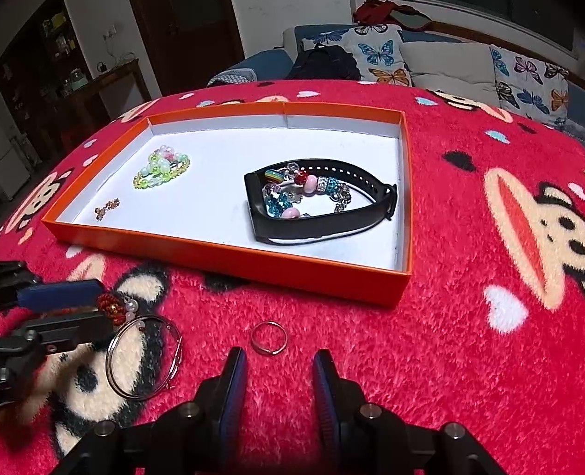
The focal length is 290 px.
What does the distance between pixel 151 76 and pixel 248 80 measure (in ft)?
4.314

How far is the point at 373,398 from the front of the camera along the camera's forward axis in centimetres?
9.4

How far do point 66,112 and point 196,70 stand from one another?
1028mm

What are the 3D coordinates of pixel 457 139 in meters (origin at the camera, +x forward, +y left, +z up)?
(0.222, -0.152, 0.096)

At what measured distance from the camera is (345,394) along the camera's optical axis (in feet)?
0.258

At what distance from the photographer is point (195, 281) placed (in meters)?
0.141

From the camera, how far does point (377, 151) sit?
0.209 metres

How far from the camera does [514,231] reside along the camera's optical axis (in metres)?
0.144

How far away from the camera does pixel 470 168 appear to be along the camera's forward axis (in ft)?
0.636

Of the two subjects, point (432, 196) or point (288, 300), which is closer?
point (288, 300)

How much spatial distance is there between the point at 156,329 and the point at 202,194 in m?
0.101

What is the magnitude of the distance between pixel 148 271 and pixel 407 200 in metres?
0.149

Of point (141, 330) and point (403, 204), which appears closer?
point (141, 330)

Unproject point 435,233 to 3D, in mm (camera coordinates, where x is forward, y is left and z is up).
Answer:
(150, -82, 5)

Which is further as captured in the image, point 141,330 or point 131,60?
point 131,60

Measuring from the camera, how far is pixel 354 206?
0.167m

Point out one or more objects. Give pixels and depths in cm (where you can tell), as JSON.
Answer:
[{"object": "charm bracelet", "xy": [314, 206]}, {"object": "green bead bracelet", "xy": [161, 172]}, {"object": "large silver hoop", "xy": [143, 359]}, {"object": "red monkey-print blanket", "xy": [508, 331], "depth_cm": 10.2}, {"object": "dark cabinet", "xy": [59, 77]}, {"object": "orange tray", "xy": [231, 257], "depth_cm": 12.4}]

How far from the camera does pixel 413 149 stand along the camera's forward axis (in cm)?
21.5
